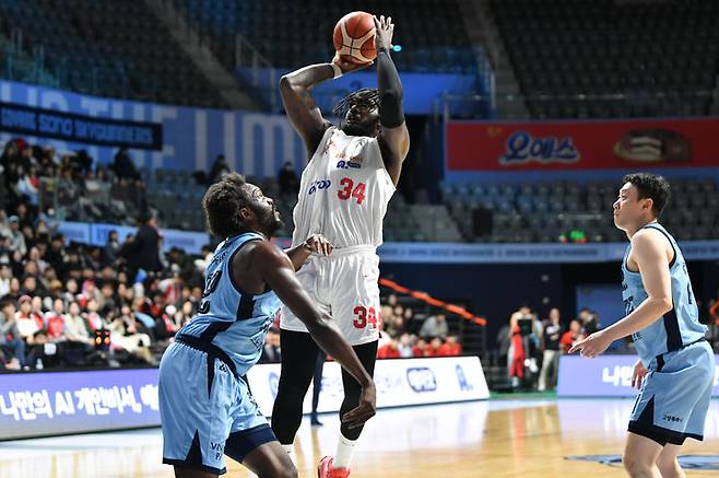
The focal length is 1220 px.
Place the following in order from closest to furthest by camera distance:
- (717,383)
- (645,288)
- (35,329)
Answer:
(645,288), (35,329), (717,383)

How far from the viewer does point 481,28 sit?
106 feet

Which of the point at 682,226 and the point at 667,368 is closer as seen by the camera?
the point at 667,368

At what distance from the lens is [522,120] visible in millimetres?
30141

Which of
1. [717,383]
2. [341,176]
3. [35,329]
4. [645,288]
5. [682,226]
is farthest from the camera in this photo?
[682,226]

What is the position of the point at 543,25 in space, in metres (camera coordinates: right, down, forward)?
(4.92, -5.69, 32.69)

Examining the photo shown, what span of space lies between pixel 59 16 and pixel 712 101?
15662 millimetres

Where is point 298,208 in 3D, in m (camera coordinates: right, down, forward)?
(-0.34, -0.17, 6.93)

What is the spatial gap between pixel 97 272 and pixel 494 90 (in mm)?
14309

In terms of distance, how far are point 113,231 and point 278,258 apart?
53.6 ft

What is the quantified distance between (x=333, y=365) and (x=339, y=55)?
964 centimetres

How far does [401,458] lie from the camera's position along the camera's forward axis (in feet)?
33.8

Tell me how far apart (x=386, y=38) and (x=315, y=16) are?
1002 inches

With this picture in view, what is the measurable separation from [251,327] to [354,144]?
2088 millimetres

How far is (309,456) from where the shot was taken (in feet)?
33.9

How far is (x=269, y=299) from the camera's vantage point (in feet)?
16.4

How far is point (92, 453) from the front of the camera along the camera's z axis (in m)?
11.1

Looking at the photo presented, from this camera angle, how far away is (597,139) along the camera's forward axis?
3055 centimetres

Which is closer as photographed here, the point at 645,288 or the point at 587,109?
the point at 645,288

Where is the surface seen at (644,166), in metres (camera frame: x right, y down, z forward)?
(7.06, -1.79, 30.34)

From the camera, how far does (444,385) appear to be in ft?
62.2

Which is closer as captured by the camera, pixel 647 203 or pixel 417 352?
pixel 647 203

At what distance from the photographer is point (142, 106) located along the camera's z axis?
86.4ft
